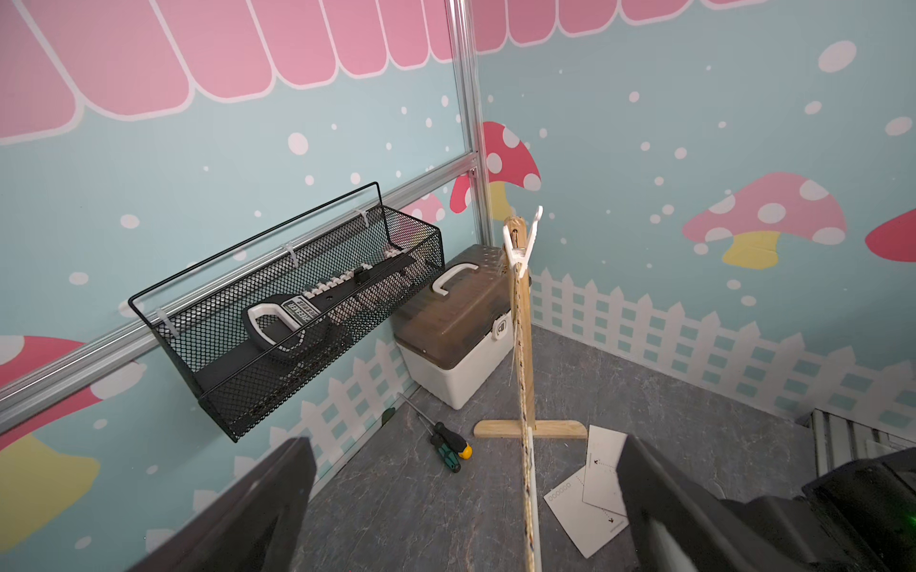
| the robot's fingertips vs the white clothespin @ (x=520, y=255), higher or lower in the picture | lower |
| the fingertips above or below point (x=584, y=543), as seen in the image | above |
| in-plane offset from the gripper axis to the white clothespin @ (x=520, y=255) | 5.9 centimetres to the right, then 4.1 centimetres down |
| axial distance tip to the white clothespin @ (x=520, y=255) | 24.0 centimetres |
